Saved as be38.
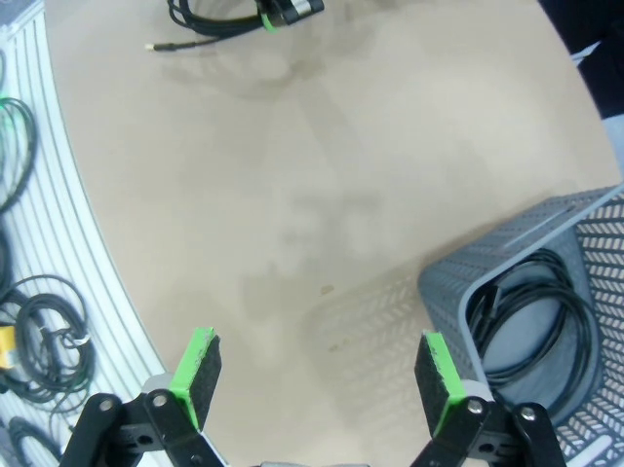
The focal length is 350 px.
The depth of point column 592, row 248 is 0.303 meters.
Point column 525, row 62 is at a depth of 0.318 meters.
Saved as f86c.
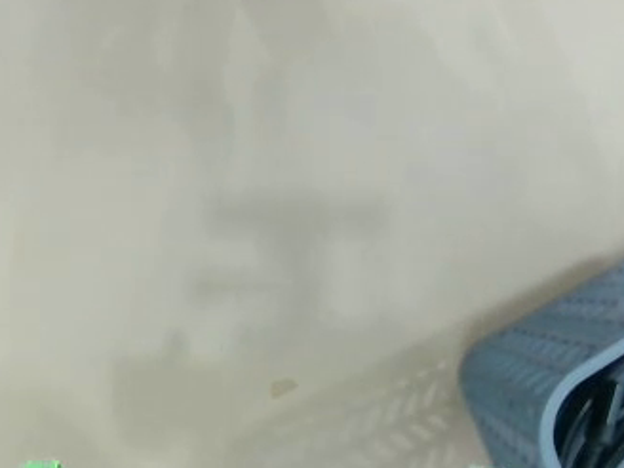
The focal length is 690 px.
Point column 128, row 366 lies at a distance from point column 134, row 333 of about 0.016 meters.
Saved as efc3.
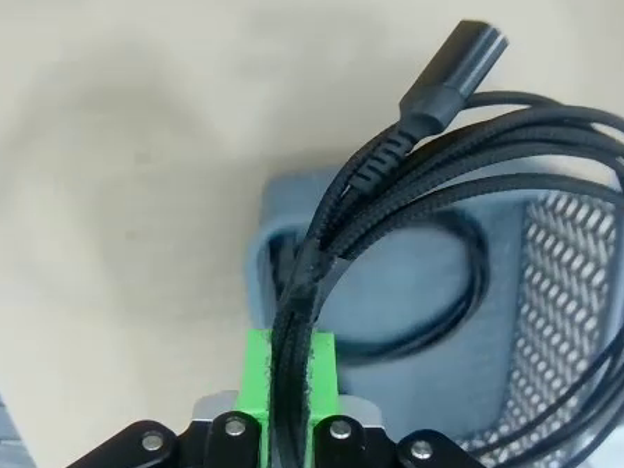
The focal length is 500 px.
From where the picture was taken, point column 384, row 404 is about 0.432 meters away.
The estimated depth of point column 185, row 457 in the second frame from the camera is 0.322 meters.
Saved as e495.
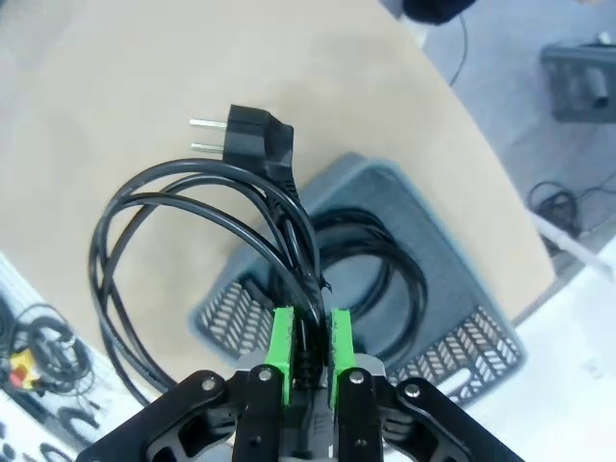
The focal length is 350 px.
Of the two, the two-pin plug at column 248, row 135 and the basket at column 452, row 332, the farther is the basket.
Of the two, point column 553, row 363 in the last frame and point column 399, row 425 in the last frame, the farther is point column 553, row 363 in the last frame.
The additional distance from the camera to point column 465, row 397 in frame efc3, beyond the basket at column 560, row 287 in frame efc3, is 0.103 meters.
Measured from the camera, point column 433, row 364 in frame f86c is 0.334 meters away.
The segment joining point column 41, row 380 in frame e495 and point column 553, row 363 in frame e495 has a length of 1.751 meters.
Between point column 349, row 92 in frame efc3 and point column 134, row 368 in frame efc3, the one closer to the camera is point column 349, row 92 in frame efc3.
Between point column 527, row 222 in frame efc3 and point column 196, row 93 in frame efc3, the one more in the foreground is point column 196, row 93 in frame efc3.
